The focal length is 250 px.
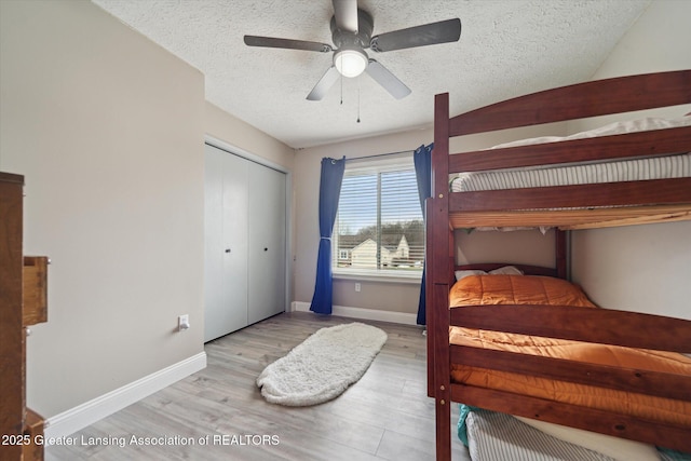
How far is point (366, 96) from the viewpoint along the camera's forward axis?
234cm

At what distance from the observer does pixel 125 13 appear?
4.92ft

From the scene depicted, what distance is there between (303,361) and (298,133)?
100 inches

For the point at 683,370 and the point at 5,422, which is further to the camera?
the point at 683,370

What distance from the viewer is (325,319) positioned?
10.7 feet

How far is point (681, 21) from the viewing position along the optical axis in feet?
3.93

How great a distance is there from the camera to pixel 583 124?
2.16 m

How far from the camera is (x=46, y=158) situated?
1.28m

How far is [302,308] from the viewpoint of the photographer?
361 cm

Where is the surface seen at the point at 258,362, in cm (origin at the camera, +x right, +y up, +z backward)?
(-73, -111, -211)

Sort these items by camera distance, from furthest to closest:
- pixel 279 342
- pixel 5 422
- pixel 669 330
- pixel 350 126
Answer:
pixel 350 126, pixel 279 342, pixel 669 330, pixel 5 422

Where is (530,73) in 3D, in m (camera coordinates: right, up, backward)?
(1.50, 1.27, -2.03)

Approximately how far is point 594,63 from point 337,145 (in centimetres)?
253

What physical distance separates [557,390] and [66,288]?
7.48 feet

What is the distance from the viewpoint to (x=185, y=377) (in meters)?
1.88

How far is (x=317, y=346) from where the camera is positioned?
2.36 metres

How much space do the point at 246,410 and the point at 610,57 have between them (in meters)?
3.41

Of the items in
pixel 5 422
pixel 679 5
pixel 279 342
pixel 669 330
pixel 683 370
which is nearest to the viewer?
pixel 5 422

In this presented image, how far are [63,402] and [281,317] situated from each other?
2.12 metres

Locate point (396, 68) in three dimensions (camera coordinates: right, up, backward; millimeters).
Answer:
(407, 1285, -1991)

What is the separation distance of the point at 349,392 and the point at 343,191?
95.7 inches

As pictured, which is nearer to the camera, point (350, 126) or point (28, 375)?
point (28, 375)

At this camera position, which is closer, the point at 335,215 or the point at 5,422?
the point at 5,422
